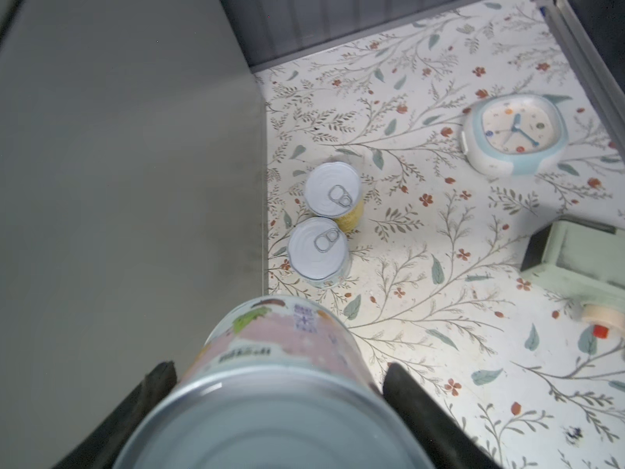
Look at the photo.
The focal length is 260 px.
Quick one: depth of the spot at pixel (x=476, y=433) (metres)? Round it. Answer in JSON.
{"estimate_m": 0.29}

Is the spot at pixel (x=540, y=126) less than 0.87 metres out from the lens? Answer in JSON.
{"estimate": true}

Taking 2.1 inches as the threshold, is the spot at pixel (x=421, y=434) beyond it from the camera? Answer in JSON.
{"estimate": true}

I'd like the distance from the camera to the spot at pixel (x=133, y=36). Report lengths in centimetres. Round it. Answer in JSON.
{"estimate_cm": 17}

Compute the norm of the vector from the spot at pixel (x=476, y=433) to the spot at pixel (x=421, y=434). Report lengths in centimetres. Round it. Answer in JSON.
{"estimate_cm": 29}

